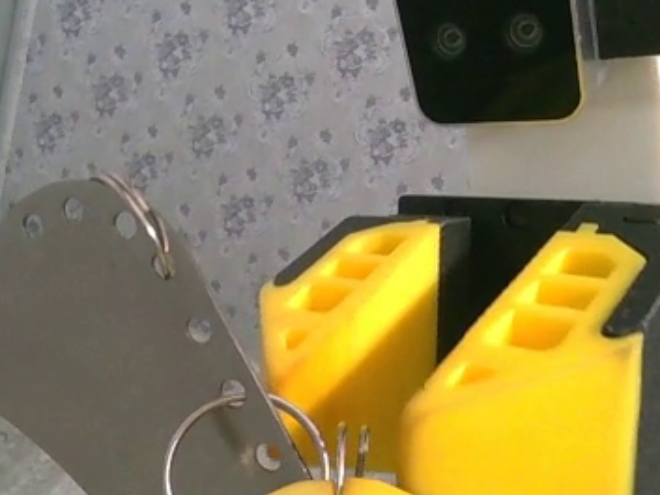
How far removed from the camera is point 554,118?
0.541ft

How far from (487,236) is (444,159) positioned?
0.517 m

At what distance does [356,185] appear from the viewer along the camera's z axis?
28.03 inches

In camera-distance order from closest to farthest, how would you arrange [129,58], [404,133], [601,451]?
[601,451]
[404,133]
[129,58]

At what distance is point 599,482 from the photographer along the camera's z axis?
108 millimetres

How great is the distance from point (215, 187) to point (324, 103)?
146 millimetres

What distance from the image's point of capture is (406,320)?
0.151 m

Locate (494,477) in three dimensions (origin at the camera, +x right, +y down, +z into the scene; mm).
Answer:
(24, 33, 107)

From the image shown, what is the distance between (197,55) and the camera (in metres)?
0.724

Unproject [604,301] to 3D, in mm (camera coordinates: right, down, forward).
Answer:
(45, 9, 121)

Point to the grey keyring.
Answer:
(81, 344)

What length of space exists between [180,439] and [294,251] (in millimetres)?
630

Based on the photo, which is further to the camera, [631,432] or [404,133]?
[404,133]

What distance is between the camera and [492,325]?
12.1cm

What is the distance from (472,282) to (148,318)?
0.289 ft

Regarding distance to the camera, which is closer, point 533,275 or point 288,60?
point 533,275

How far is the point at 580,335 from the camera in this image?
0.113 metres

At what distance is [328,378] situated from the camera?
0.129m
